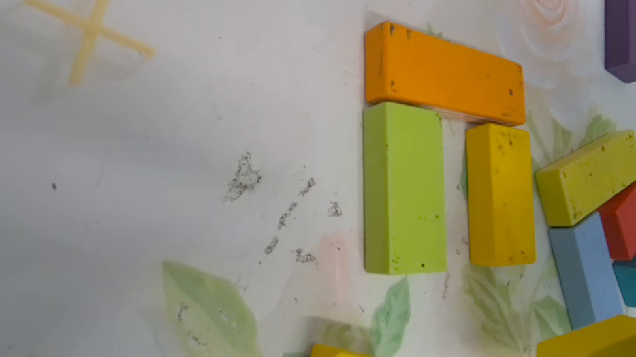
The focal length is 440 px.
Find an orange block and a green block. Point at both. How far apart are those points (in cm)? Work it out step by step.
Orange block: pixel (426, 71), depth ≈ 17.7 cm
Green block: pixel (404, 188), depth ≈ 16.4 cm
Gap across the image ≈ 4.5 cm
Depth gap = 17.7 − 16.4 = 1.3 cm
Distance = √(gap across the image² + depth gap²) = √(4.5² + 1.3²) = 4.7 cm
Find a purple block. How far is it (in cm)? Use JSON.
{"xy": [626, 63], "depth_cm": 27.9}
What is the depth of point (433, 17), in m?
0.202
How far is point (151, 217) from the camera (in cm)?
12.8
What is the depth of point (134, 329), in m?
0.123
